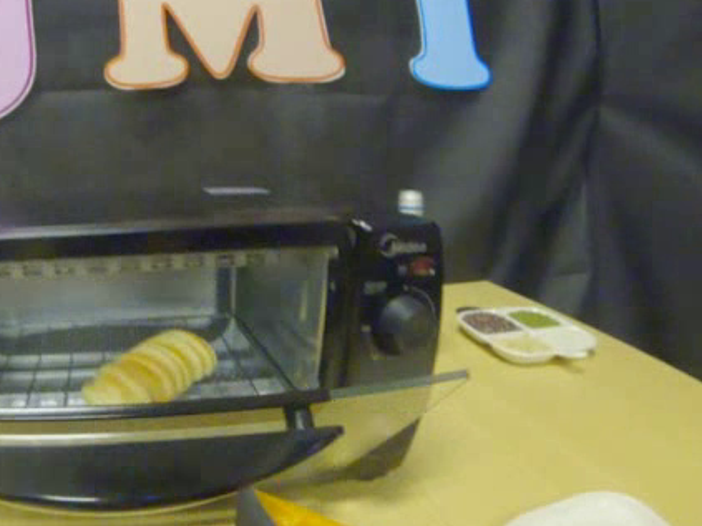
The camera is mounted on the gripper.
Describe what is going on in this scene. A black toaster oven sits on a light yellow table with its door open and a row of pale yellow slices on its rack. To the right is a white divided dish holding small portions of food. Behind everything hangs a dark cloth with large colourful letters on it.
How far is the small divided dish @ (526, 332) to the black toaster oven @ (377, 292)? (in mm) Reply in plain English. The estimated distance from the black toaster oven @ (377, 292) to the small divided dish @ (526, 332) is 399 millimetres.
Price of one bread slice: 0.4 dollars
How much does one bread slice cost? One bread slice costs 0.4 dollars.
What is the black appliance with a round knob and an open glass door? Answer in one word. Oven
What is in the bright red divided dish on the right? The divided dish is white, not red.
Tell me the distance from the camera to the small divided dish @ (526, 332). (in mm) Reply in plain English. The small divided dish @ (526, 332) is at a depth of 627 millimetres.
